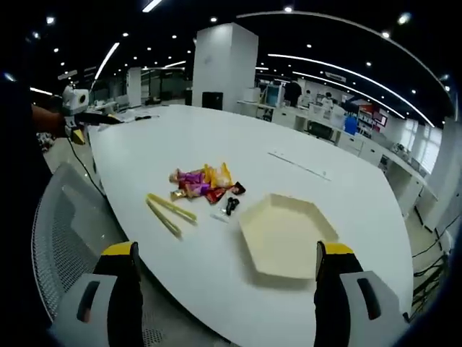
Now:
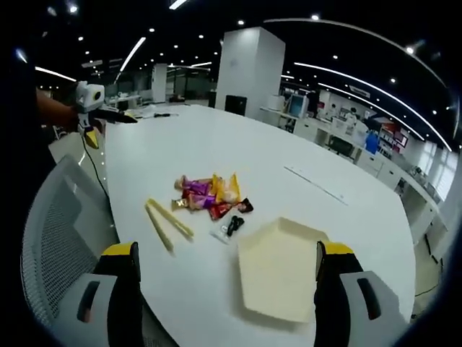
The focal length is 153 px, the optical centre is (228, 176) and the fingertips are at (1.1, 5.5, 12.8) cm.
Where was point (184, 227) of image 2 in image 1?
[186, 214]
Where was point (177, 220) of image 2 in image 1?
[179, 208]
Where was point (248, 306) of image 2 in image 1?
[259, 269]
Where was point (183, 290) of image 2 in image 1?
[196, 268]
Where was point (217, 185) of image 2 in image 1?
[210, 173]
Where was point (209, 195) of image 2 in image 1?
[204, 183]
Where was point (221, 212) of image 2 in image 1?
[217, 196]
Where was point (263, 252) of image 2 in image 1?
[261, 225]
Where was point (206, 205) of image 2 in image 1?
[203, 192]
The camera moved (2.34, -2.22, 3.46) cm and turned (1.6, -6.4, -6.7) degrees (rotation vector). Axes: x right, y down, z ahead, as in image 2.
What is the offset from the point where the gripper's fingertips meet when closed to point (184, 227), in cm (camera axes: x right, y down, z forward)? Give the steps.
Same point in image 1: (186, 214)
Lens distortion: too large to triangulate
Depth ≈ 27.3 cm
Right of the camera ≈ -8.5 cm
Down from the camera ≈ 9.8 cm
Offset = (right, down, depth) - fingertips = (-8.5, 9.8, 27.3) - (1.1, 5.5, 12.8) = (-9.6, 4.3, 14.5) cm
Between the fingers? no
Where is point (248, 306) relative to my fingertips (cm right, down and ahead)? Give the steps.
Same point in image 1: (259, 269)
Lens distortion: too large to triangulate
Depth ≈ 14.4 cm
Right of the camera ≈ 2.7 cm
Down from the camera ≈ 16.8 cm
Offset = (right, down, depth) - fingertips = (2.7, 16.8, 14.4) - (1.1, 5.5, 12.8) = (1.6, 11.3, 1.6) cm
Between the fingers? no
